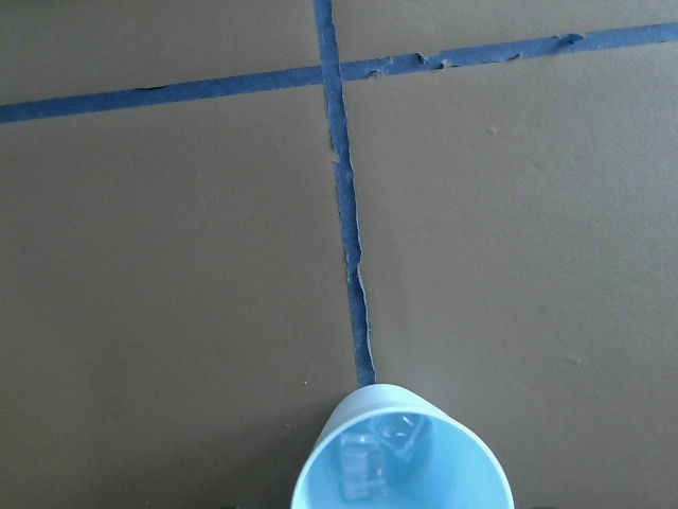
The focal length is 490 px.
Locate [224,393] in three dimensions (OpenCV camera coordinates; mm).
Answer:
(-60, 73, 253)

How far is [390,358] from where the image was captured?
252mm

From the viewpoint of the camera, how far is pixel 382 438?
247 millimetres

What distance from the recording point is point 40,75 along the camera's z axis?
0.259m

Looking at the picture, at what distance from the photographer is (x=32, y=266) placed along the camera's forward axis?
0.256m

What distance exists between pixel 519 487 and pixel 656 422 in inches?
3.05

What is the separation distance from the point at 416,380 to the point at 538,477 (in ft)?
0.259

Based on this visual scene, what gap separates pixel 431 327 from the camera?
0.253 m

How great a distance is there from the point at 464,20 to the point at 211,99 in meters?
0.140

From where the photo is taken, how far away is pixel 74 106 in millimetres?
259

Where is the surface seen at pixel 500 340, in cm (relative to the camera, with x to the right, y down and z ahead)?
(8.2, 4.5, 25.2)

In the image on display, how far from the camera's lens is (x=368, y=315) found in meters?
0.253

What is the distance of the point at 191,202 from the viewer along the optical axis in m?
0.256

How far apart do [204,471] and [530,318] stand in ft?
0.606

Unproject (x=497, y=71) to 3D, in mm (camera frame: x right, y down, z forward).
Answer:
(82, -95, 257)

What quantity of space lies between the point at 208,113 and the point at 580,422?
250 mm

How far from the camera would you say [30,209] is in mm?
257

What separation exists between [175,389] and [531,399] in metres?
0.183
